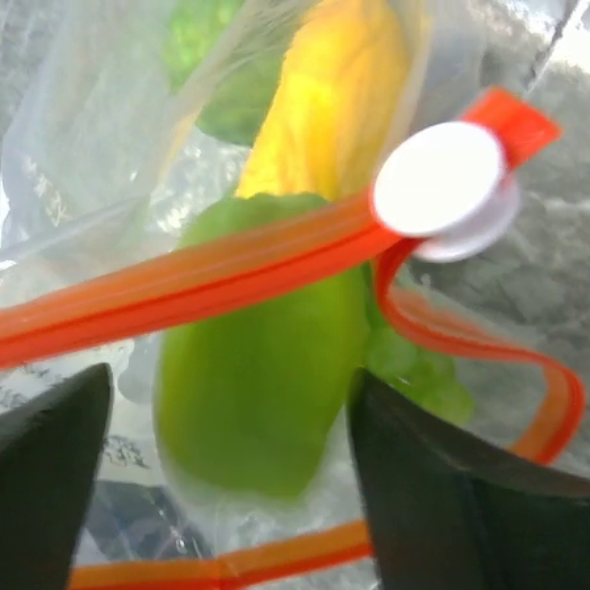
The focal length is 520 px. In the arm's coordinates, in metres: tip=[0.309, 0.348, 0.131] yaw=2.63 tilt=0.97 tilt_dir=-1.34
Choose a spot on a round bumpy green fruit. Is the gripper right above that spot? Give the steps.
Round bumpy green fruit: at (252, 384)
Where the gripper would land: (225, 376)
Error right in the image ≈ 0.018 m
Error up in the image ≈ 0.004 m
Image right, in the arm's axes = (cos(yaw), sin(yaw)) = (cos(2.63), sin(2.63)) = (-0.872, 0.490)
Image up, in the arm's axes = (-sin(yaw), cos(yaw)) = (-0.490, -0.872)
Move = error right * image right + error up * image up = 0.018 * (-0.872, 0.490) + 0.004 * (-0.490, -0.872) = (-0.018, 0.005) m
Target = tip + move = (0.309, 0.348) + (-0.018, 0.005) = (0.291, 0.353) m
Distance to move = sqrt((-0.018)^2 + 0.005^2) = 0.019 m
Lined up (within 0.02 m)? 0.019 < 0.02, so yes
